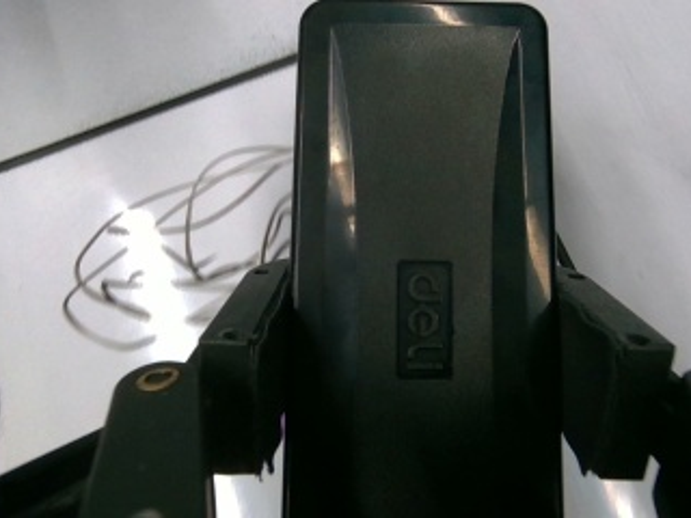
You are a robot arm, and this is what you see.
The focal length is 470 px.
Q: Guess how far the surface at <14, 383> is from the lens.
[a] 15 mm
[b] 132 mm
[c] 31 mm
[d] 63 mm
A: [b]
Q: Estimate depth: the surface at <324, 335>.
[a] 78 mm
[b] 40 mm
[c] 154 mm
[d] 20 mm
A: [a]
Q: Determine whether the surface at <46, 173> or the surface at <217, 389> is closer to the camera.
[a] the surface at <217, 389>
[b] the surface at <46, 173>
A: [a]
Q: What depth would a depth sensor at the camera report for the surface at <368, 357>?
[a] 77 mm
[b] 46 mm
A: [a]
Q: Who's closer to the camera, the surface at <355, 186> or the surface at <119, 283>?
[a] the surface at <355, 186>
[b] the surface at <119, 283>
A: [a]
